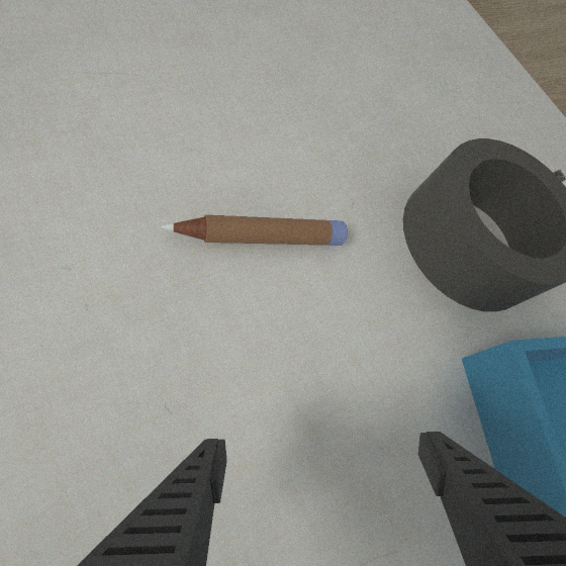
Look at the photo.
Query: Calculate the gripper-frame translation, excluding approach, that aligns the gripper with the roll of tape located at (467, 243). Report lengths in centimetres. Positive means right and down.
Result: (+9.8, -3.9)
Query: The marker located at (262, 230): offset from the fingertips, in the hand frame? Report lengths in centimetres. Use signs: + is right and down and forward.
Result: (-2.4, -4.6, +12.5)
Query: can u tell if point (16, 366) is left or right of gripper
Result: left
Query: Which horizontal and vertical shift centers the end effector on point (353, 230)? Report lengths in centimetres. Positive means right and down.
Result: (+3.6, -3.8)
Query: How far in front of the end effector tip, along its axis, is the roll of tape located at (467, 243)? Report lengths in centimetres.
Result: 12.5
